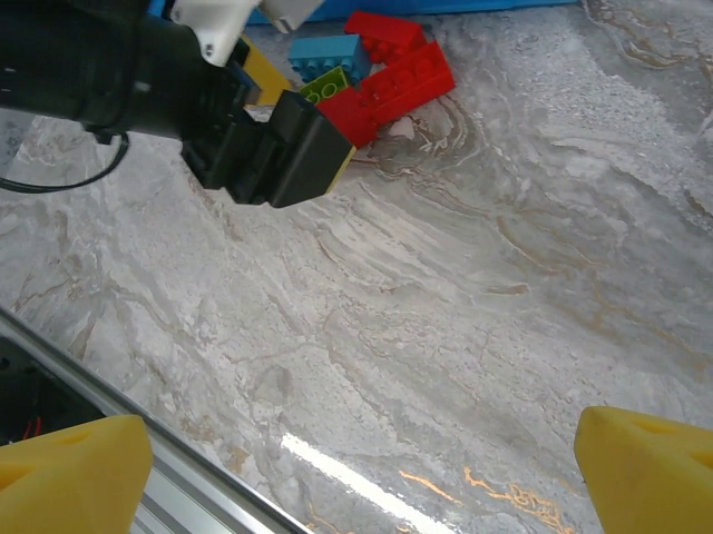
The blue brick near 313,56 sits 34.8 cm from the camera.
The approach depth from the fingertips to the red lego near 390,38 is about 29.5 cm.
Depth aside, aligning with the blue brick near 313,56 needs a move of 3.6 cm left and 7.8 cm up.
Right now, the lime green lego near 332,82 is 30.4 cm from the gripper tips.
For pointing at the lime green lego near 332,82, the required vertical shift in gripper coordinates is up.
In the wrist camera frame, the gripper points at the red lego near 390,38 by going up.
